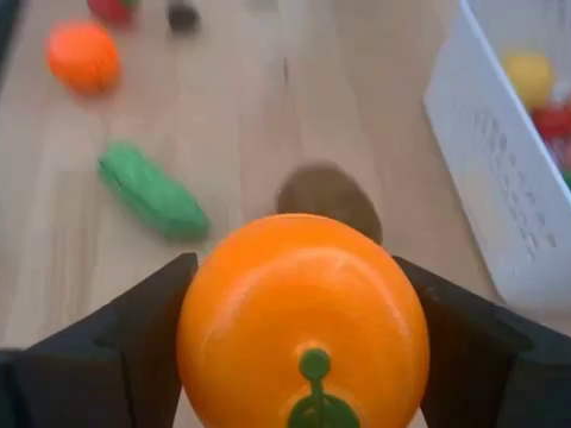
**If I'm looking through this camera, how far away is pixel (471,307) in centimetres?**
7.3

**Not the pixel distance, the real one: how far is pixel (226,81) from pixel (171,250) in centimetres?**
14.9

**Pixel (226,81) is how far from the camera in centimetres?**
30.7

**How much larger is the depth of pixel (564,100) than that of pixel (476,164) in centimetres?**
4.1

**From where the camera stands, is pixel (67,212) or pixel (344,287) closer?**
pixel (344,287)

